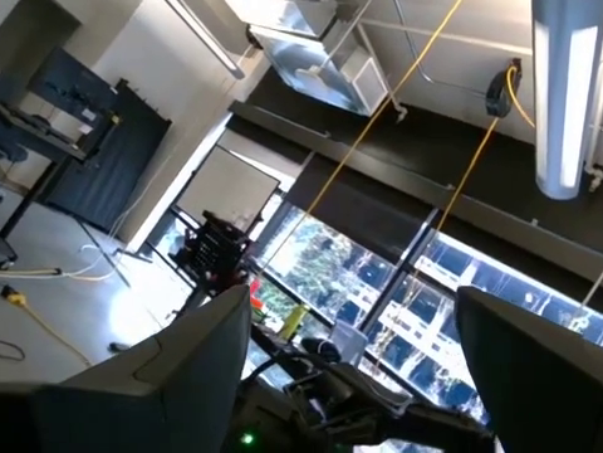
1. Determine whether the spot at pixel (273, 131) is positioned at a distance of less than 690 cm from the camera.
yes
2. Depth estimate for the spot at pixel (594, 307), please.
270 cm
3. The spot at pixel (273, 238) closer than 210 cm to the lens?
no
